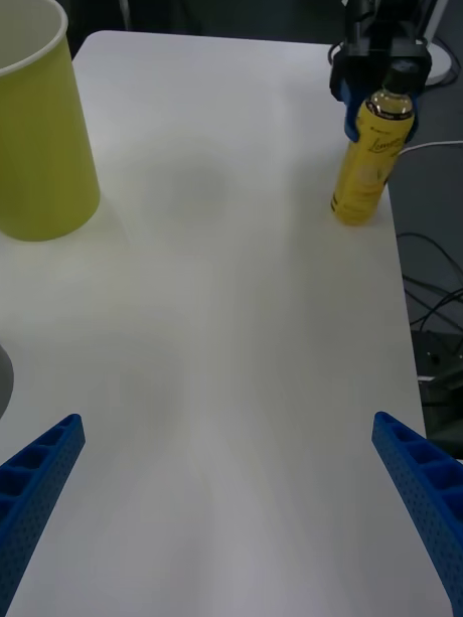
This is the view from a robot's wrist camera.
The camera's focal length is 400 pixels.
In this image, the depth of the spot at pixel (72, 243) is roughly 54.7 centimeters.
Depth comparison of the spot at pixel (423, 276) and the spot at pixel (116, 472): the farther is the spot at pixel (423, 276).
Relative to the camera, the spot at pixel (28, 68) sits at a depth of 36.8 centimeters.
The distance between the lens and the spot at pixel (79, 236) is 55.3 centimeters.
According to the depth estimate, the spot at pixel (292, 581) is 34.0 centimeters from the camera.
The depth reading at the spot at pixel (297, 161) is 63.1 centimeters.
